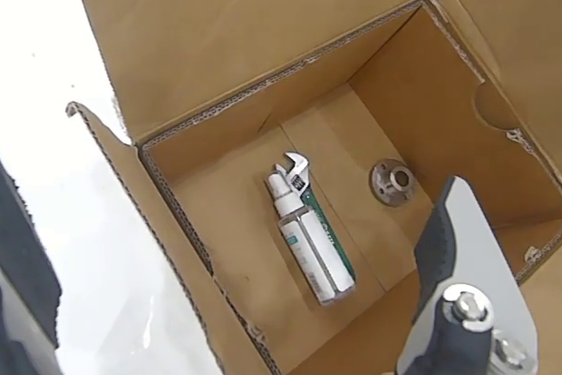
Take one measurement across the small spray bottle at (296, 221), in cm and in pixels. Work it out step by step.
Real size ≈ 13.9 cm
Opposite edges: (270, 174), (340, 297)
Size in the image = √((340 - 270)² + (297 - 174)²) = 142 px
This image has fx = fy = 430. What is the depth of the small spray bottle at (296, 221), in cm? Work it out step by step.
Distance from the camera = focal length × real size / size in the image = 430 × 13.9 / 142 = 42.1 cm
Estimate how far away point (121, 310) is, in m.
0.41
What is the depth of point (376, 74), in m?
0.49
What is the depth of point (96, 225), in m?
0.42
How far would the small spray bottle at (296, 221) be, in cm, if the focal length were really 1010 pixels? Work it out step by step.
Distance from the camera = focal length × real size / size in the image = 1010 × 13.9 / 142 = 98.9 cm
